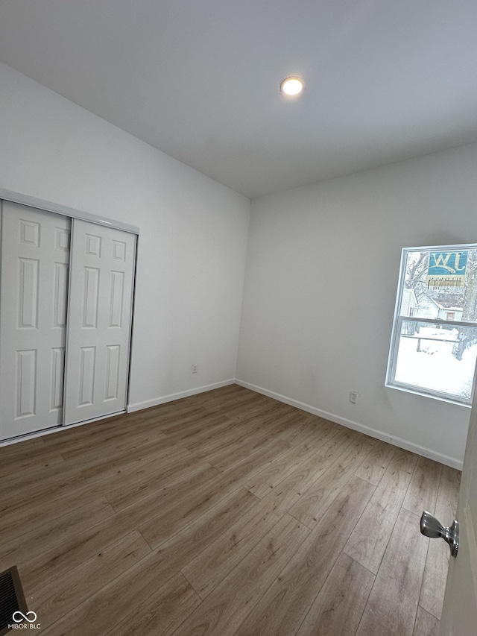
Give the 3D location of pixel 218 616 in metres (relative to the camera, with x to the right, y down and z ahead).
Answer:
(-0.09, 1.33, 1.15)

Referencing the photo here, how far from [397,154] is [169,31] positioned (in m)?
2.33

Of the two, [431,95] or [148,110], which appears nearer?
[431,95]

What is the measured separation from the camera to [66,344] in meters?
2.51

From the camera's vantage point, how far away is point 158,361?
3.29m

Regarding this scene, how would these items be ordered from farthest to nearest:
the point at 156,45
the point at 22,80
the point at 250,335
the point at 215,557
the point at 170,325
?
1. the point at 250,335
2. the point at 170,325
3. the point at 22,80
4. the point at 156,45
5. the point at 215,557

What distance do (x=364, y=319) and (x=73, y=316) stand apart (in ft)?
10.3

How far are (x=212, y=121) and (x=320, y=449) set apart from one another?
3.34 meters

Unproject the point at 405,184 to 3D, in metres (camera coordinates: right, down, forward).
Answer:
(1.78, -1.42, 2.74)

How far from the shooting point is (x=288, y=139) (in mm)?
2582

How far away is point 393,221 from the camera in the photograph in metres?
2.82

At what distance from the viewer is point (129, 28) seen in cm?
164

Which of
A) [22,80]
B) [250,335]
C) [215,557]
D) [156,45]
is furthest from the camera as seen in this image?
[250,335]

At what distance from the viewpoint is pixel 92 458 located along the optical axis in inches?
85.4

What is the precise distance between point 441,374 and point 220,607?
267 centimetres

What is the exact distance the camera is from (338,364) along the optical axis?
3.20 metres

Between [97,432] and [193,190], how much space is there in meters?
3.05

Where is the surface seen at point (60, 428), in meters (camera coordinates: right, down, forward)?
(-1.75, 1.09, 2.54)

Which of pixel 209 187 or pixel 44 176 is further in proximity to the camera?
pixel 209 187

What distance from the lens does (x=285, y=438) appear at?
2738 millimetres

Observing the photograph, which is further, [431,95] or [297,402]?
[297,402]

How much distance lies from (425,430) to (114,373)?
3.35m

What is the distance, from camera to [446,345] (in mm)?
2570
